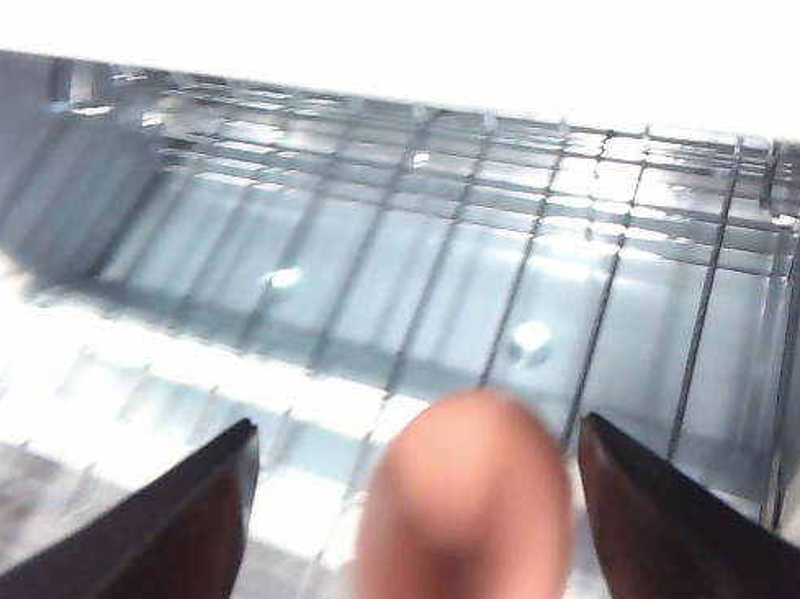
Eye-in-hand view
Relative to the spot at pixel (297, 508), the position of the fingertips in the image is higher.
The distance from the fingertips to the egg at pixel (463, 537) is 19 mm.
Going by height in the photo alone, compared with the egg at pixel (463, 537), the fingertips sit higher.
